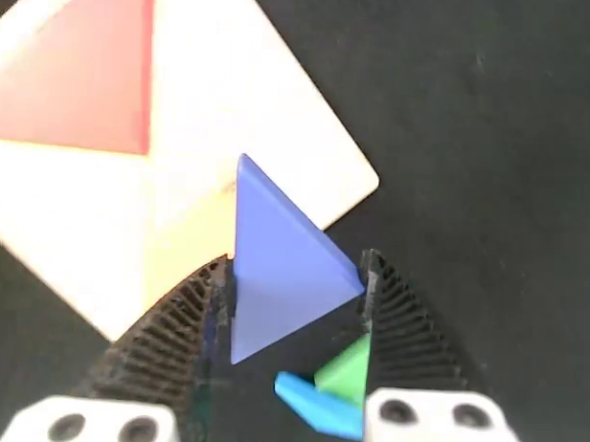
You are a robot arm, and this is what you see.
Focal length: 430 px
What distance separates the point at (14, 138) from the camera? The z-distance from the camera to the point at (14, 138) is 15.1 centimetres.
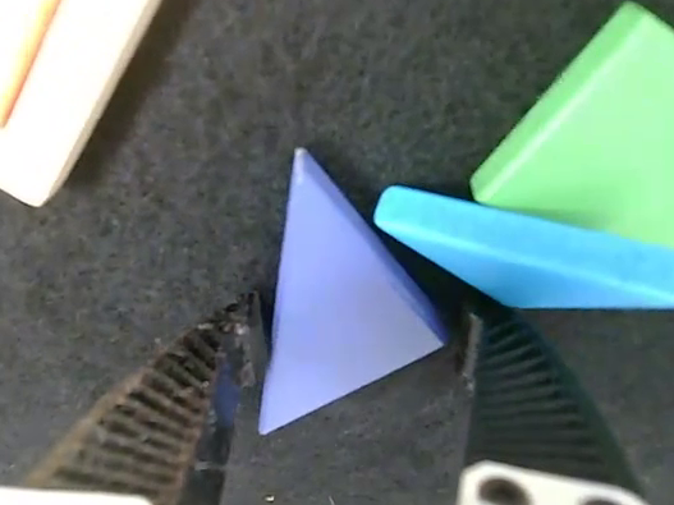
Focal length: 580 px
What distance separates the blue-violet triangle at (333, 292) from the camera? The z-distance from the camera to the blue-violet triangle at (333, 292) is 12.0 centimetres.
